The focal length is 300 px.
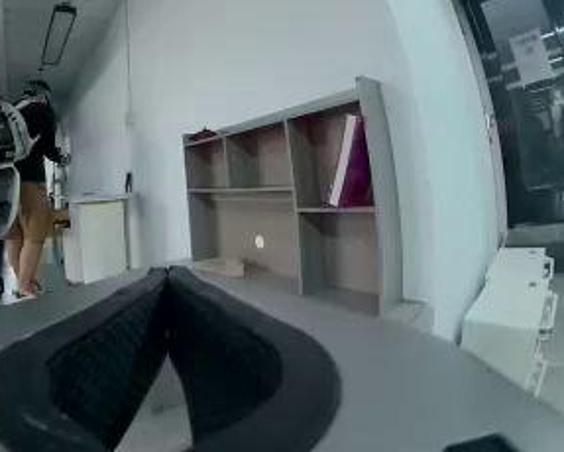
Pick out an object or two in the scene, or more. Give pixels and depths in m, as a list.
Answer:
- magenta book (346,160): 0.773 m

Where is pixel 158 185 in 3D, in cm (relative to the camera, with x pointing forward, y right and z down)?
(180.5, -78.3, -23.3)

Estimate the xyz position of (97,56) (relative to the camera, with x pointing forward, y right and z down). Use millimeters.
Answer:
(2469, -1992, -1844)

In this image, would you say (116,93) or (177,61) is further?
(116,93)

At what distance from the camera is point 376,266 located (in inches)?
37.53

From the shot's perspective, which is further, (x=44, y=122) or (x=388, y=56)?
(x=44, y=122)

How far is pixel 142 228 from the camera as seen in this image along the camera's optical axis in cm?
206.8

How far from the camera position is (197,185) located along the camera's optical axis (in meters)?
1.37

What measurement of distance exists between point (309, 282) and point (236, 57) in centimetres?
93.0

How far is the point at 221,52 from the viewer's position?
1.20 m

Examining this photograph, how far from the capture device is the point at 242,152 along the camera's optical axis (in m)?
1.16

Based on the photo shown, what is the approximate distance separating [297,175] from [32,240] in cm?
179.4

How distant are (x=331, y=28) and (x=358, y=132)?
398 mm

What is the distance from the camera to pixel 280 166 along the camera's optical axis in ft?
3.68

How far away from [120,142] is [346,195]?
2.11 metres

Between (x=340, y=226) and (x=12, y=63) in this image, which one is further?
(x=12, y=63)

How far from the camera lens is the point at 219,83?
1249 millimetres

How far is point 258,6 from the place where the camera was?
1.00 meters
